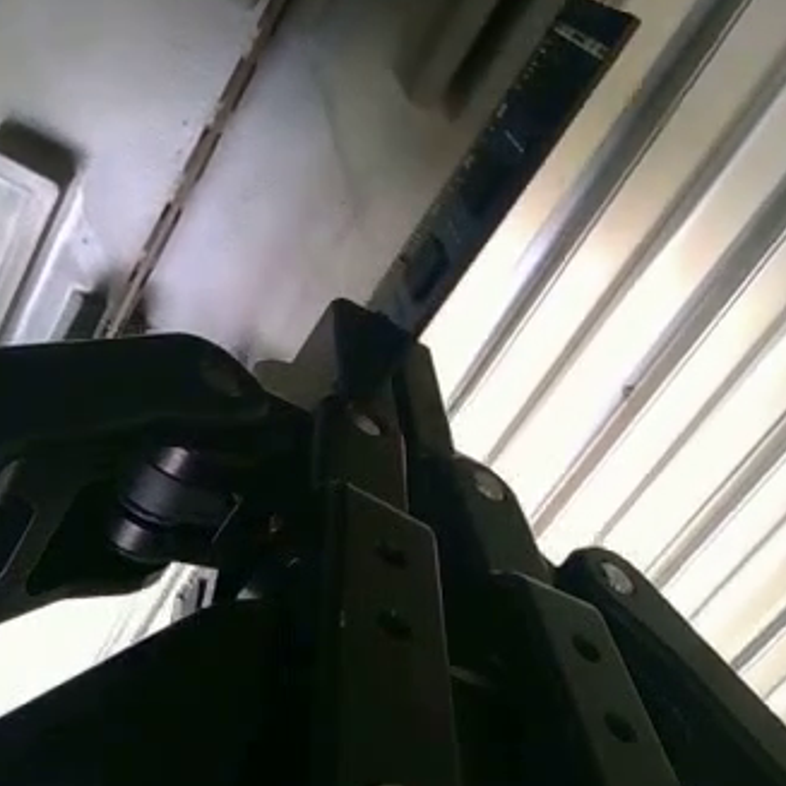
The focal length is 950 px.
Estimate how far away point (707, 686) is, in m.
0.10
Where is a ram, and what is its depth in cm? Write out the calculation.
Pixel: (508, 131)
Endpoints: (390, 318), (607, 7)
Span in the image = √((607 - 390)² + (318 - 7)²) = 379 px
True span ≈ 5.4 cm
Depth = focal length × true span / span in the image = 950 × 5.4 / 379 = 13.5 cm
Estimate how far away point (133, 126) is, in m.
0.19
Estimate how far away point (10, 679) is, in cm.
27.6
